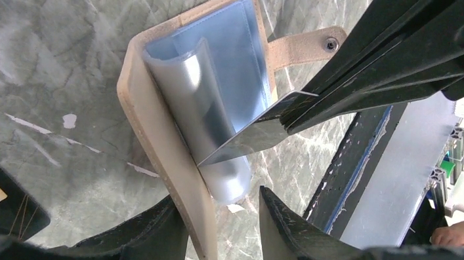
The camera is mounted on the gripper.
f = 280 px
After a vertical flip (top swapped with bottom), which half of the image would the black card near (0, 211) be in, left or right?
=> left
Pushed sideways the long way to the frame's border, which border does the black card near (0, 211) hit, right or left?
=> right
